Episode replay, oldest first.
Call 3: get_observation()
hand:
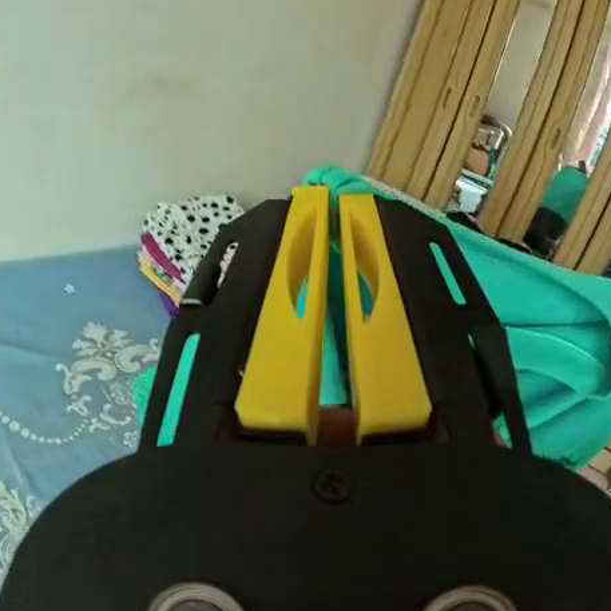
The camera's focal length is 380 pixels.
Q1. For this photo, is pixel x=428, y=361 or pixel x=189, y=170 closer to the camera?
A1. Pixel x=428, y=361.

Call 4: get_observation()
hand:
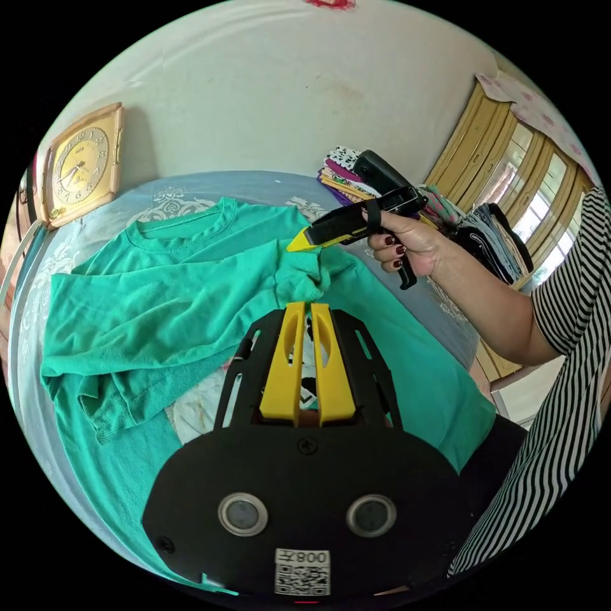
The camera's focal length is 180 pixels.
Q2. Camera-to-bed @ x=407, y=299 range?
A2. 382 millimeters.

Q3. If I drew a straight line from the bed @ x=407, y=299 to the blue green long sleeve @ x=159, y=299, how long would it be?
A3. 474 millimeters.

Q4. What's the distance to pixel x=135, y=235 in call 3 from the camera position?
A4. 1086 millimeters.

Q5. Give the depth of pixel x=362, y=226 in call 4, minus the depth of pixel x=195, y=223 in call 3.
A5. -791 millimeters.

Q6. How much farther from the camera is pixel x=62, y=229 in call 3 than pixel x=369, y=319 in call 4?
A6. 608 millimeters.

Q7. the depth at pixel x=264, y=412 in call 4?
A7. 61 millimeters.

